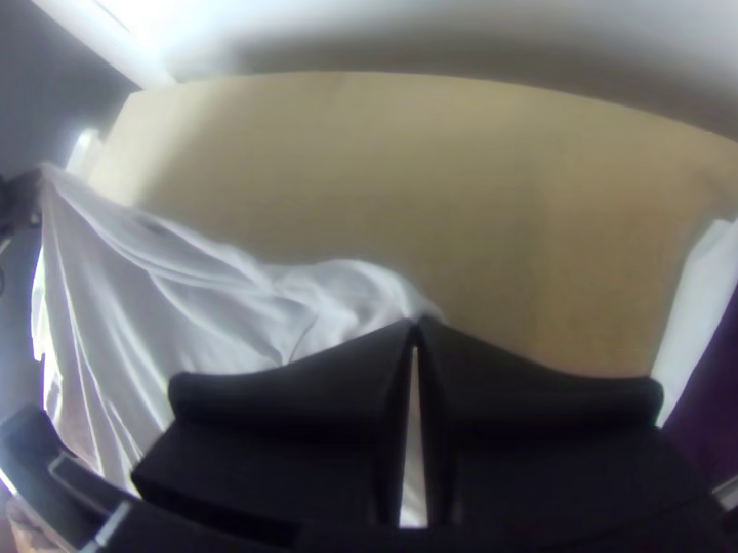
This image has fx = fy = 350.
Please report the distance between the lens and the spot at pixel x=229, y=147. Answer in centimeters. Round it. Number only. 31
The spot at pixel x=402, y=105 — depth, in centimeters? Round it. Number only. 23
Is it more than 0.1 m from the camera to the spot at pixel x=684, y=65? Yes
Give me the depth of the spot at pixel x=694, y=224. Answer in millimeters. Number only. 133
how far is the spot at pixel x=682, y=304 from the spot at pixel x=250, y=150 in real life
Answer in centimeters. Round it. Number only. 34
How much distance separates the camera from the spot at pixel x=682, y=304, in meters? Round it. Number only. 0.13
